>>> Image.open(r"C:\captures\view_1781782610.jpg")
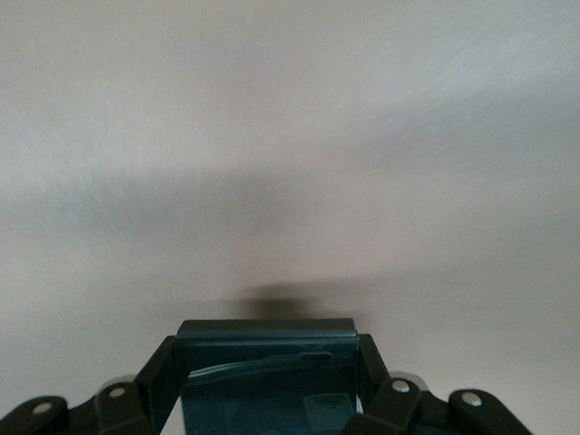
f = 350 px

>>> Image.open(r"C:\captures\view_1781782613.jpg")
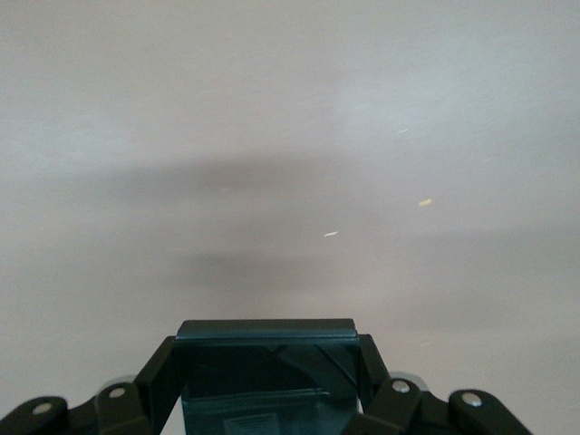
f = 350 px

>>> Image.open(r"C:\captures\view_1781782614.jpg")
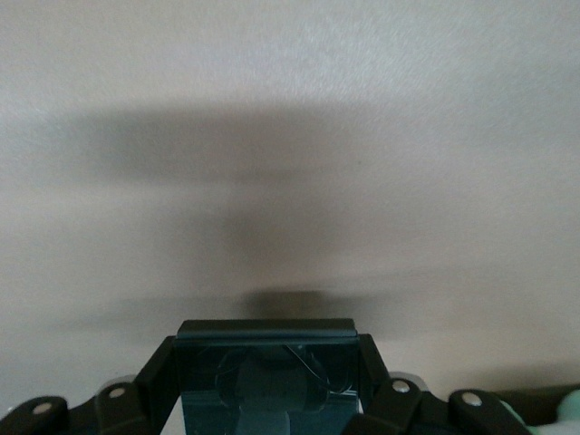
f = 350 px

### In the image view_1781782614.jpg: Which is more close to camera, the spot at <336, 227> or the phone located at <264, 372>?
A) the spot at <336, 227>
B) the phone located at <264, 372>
B) the phone located at <264, 372>

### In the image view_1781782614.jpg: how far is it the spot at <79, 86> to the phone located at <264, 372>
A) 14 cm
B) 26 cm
A) 14 cm

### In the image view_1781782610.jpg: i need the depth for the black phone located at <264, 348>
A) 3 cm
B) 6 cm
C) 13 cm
C) 13 cm

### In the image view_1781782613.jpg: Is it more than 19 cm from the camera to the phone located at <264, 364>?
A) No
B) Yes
A) No

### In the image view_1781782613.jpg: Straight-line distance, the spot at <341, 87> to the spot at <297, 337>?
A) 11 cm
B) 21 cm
B) 21 cm

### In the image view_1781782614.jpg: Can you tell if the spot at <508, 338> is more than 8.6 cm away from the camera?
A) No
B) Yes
B) Yes

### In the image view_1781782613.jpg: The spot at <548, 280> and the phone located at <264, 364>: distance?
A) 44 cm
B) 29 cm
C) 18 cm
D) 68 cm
B) 29 cm

